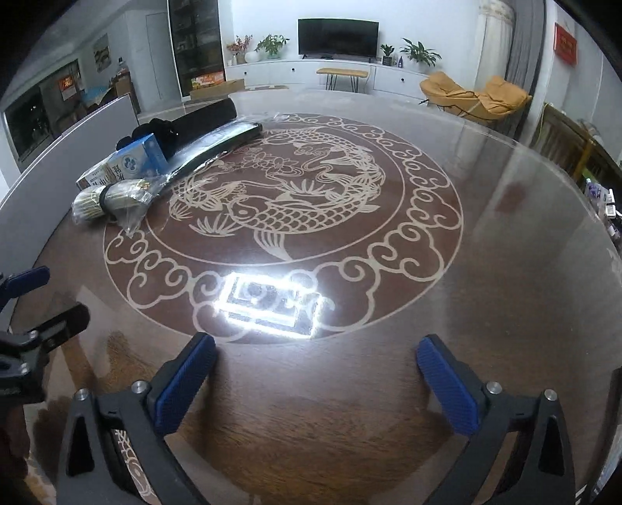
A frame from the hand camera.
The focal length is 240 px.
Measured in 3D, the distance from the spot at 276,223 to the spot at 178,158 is 0.159 m.
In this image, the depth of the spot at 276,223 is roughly 0.167 m.
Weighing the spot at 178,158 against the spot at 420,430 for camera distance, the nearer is the spot at 420,430.
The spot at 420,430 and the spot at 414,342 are 0.048 m apart.
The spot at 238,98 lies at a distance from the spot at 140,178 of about 0.366 m.
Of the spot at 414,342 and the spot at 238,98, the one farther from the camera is the spot at 238,98.
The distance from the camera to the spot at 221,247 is 0.154 m.
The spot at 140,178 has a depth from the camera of 0.183 m.
